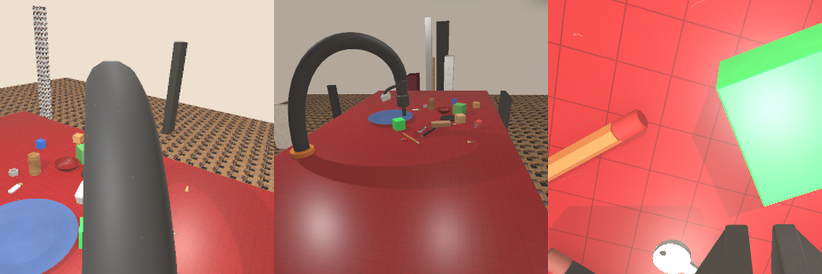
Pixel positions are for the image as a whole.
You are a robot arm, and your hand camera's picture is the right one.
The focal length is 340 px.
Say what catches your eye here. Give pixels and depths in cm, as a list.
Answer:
- cube [804,112]: 10.9 cm
- key [674,257]: 19.7 cm

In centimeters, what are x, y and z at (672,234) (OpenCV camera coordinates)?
(-0.7, 5.4, 19.5)

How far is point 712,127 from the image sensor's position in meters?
0.167

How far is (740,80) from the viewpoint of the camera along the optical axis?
0.107 meters

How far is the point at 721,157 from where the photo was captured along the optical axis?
173 millimetres

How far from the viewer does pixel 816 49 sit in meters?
0.103

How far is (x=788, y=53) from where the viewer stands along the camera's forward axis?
11.4cm

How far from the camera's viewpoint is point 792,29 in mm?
144

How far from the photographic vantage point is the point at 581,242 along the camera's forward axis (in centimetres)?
20.4

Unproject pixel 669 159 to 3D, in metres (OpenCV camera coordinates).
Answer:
(-0.008, 0.012, 0.177)

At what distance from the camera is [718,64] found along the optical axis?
0.154m
